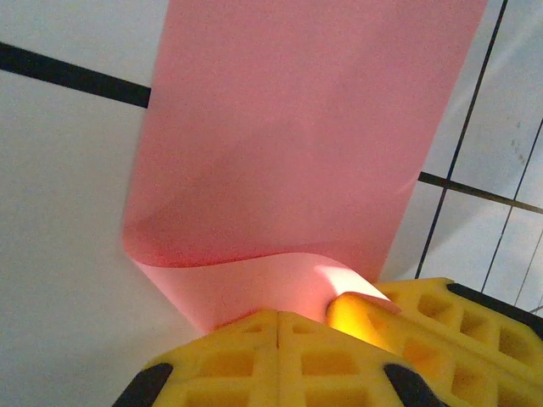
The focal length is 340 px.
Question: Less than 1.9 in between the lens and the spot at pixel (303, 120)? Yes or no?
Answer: No.

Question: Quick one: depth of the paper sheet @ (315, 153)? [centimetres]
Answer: 9.6 cm.

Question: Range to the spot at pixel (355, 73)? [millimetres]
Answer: 97 mm.

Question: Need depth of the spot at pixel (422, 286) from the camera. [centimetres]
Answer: 11.7 cm.

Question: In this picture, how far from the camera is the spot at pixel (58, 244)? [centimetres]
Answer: 6.2 cm.

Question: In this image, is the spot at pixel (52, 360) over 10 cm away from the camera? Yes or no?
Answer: No.

